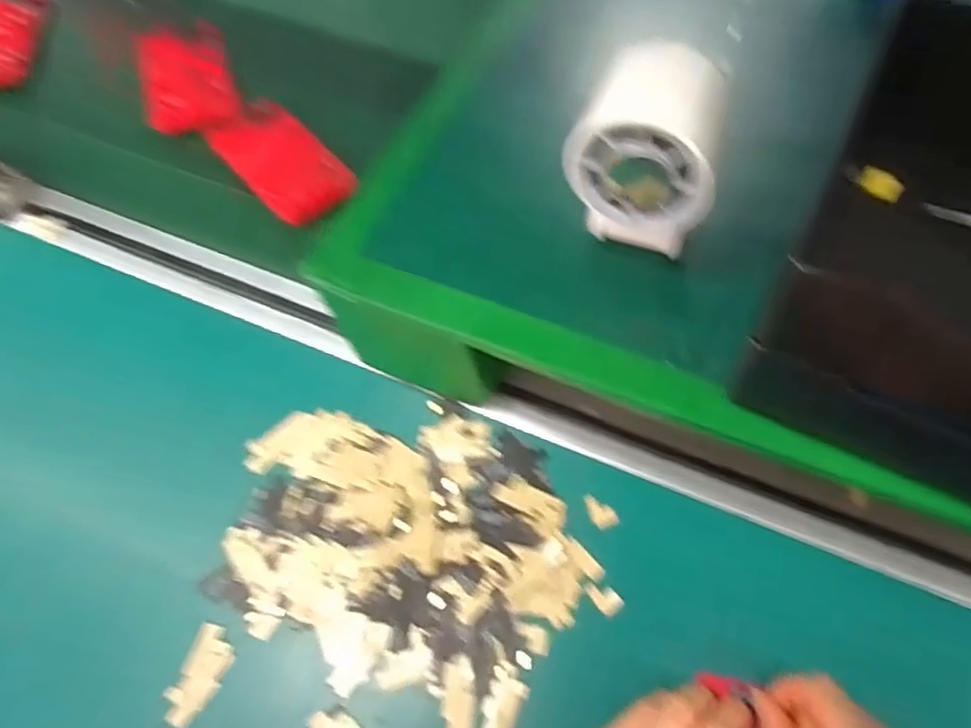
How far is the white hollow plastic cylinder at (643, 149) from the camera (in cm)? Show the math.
Edge pixels: (667, 40), (667, 258)
True size ≈ 10.1 cm
Size in the image = 258 - 40 = 218 px
Focal length ≈ 660 px
Distance = focal length * true size / size in the image = 660 * 10.1 / 218 = 30.6 cm
